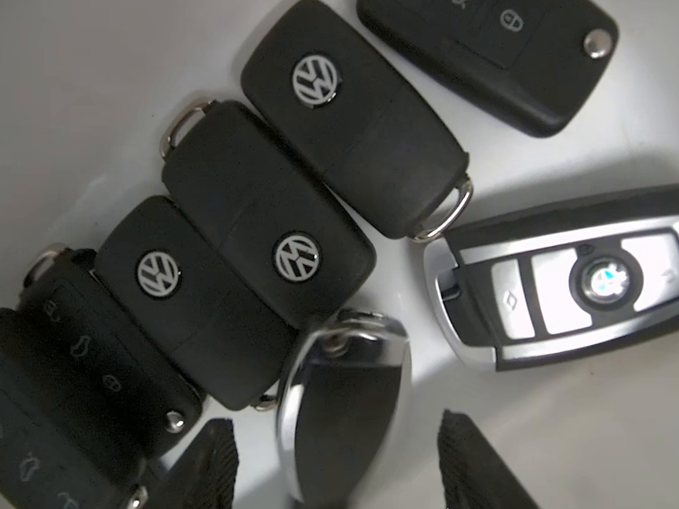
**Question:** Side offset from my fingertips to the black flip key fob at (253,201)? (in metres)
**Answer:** Left by 0.02 m.

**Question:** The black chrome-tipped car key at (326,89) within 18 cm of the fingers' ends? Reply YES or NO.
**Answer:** YES.

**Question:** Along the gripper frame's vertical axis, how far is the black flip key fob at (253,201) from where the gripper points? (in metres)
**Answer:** Up by 0.04 m.

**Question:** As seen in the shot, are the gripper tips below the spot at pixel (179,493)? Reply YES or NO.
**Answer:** NO.

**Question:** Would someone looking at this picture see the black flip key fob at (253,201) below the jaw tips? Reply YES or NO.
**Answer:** NO.

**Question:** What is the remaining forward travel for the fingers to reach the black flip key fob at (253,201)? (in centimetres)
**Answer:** About 4 cm.

